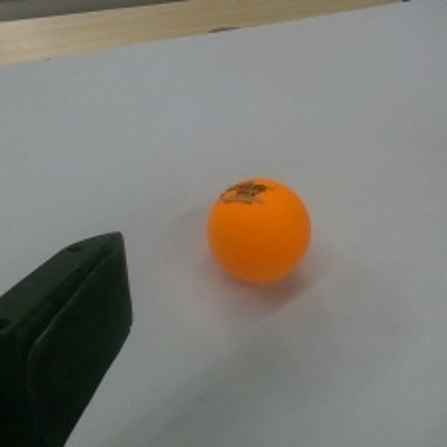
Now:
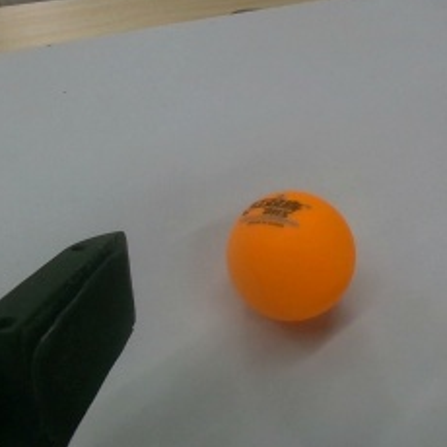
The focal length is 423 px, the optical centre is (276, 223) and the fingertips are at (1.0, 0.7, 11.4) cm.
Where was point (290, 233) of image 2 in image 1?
[257, 210]
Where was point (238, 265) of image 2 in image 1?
[216, 236]
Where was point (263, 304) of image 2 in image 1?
[236, 267]
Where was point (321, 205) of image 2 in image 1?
[282, 188]
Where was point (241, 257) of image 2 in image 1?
[219, 229]
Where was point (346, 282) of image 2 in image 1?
[304, 250]
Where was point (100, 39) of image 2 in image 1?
[91, 54]
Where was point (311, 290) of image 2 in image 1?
[274, 254]
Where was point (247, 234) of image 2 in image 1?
[223, 210]
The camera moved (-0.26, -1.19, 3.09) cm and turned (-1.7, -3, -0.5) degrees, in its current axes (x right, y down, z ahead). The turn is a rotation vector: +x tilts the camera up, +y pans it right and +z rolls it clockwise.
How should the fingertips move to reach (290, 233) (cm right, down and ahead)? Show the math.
Match in image 1: (257, 210)
Lens distortion: small
Corrected for the turn = (257, 210) rotated by (1.7, 3, 0.5) degrees = (279, 197)
Shift in y = 197 - 233 = -36 px
Pixels from centre = 197 - 223 = -26 px
Depth = (focal length * move down - pixels from centre * move ahead) / shift = (423 * (-1.19) - (-26) * 3.09) / (-36) = (-503.37 - (-80.34)) / (-36) = -423.03 / (-36) = 11.8 cm
Right of the camera = (x - centre x) * depth / focal length = (290 - 276) * 11.8 / 423 = 0.4 cm
Down from the camera = (y - centre y) * depth / focal length = (233 - 223) * 11.8 / 423 = 0.3 cm
Offset = (right, down, depth) - fingertips = (0.4, 0.3, 11.8) - (1.0, 0.7, 11.4) = (-0.6, -0.4, 0.4) cm
Would the fingertips close on that exact spot? maybe
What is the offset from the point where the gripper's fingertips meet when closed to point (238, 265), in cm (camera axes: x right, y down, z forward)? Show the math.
Match in image 1: (216, 236)
Lens distortion: small
Corrected for the turn = (216, 236) rotated by (1.7, 3, 0.5) degrees = (238, 223)
Shift in y = 223 - 265 = -42 px
Pixels from centre = 223 - 223 = 0 px
Depth = (focal length * move down - pixels from centre * move ahead) / shift = (423 * (-1.19) - 0 * 3.09) / (-42) = (-503.37 - 0) / (-42) = -503.37 / (-42) = 12.0 cm
Right of the camera = (x - centre x) * depth / focal length = (238 - 276) * 12.0 / 423 = -1.1 cm
Down from the camera = (y - centre y) * depth / focal length = (265 - 223) * 12.0 / 423 = 1.2 cm
Offset = (right, down, depth) - fingertips = (-1.1, 1.2, 12.0) - (1.0, 0.7, 11.4) = (-2.1, 0.5, 0.6) cm
Would the fingertips close on that exact spot? maybe
